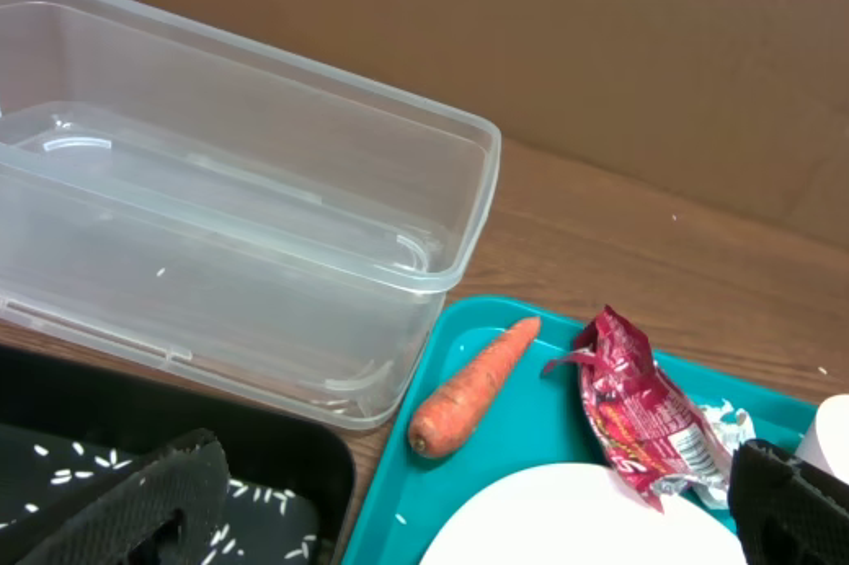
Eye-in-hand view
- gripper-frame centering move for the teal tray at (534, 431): 0.03 meters right / 0.14 meters down.
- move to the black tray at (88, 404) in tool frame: 0.16 meters left / 0.07 meters down / 0.10 meters forward.
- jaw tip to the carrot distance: 0.16 meters.
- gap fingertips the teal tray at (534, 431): 0.21 meters.
